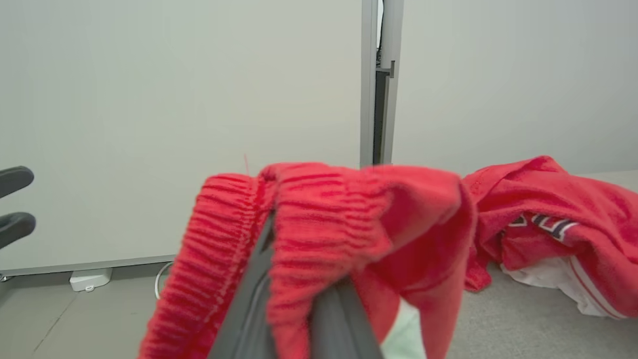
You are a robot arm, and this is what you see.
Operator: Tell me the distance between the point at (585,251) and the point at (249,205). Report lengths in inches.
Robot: 10.5 inches.
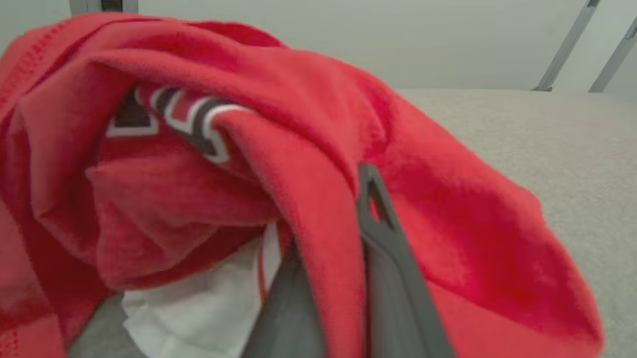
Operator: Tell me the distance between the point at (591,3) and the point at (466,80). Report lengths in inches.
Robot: 15.3 inches.
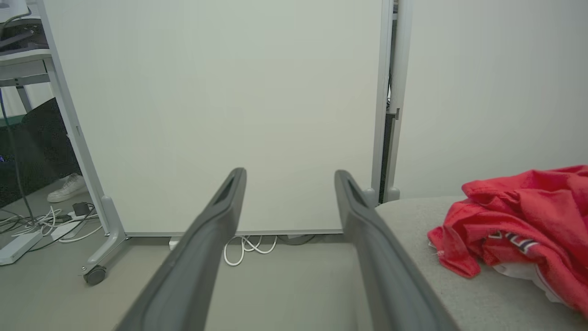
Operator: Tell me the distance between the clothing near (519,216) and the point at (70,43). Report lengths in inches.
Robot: 42.4 inches.
